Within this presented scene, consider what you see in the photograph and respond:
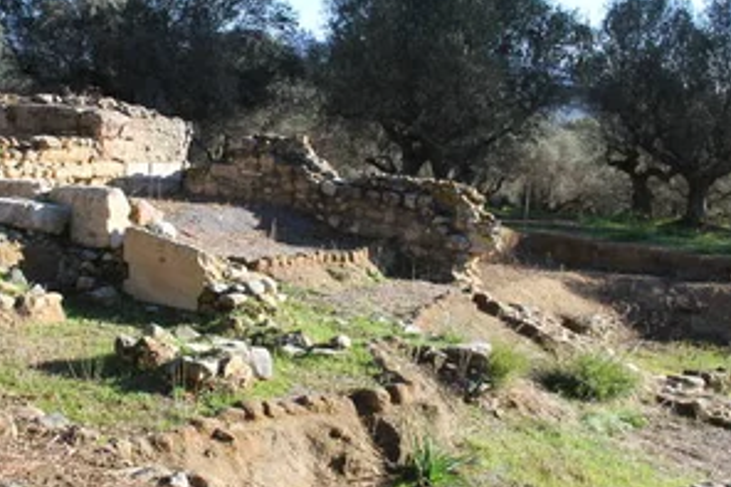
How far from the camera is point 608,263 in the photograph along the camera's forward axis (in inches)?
878

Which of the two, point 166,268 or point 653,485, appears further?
point 166,268

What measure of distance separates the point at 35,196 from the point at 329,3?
66.0ft

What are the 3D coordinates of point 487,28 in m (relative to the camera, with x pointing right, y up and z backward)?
(2.95, 5.22, -28.82)

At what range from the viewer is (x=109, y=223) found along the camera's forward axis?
36.5 feet

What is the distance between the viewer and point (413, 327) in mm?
11497

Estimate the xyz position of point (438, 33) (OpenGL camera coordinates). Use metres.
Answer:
(1.73, 5.07, -28.49)

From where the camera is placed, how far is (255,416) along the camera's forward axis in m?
7.79

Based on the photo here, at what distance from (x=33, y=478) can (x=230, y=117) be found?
84.6 ft

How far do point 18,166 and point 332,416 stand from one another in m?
7.65

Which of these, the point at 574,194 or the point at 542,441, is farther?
the point at 574,194

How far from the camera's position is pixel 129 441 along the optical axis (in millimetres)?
6805

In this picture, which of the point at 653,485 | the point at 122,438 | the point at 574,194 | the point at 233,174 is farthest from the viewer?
the point at 574,194

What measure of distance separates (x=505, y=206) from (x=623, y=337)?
49.8ft

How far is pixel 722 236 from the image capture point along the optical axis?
24.8 m

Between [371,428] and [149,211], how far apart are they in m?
5.07

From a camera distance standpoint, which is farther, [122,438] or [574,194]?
[574,194]

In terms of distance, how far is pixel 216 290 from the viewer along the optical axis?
10.3 m

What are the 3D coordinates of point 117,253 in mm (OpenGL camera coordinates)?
(-2386, -94, -11068)

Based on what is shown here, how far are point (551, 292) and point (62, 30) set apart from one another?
17.5 meters

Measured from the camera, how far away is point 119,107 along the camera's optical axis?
17.7 meters

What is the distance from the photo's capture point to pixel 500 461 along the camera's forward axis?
8520mm

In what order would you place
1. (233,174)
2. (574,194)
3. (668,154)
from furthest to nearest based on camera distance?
(574,194)
(668,154)
(233,174)
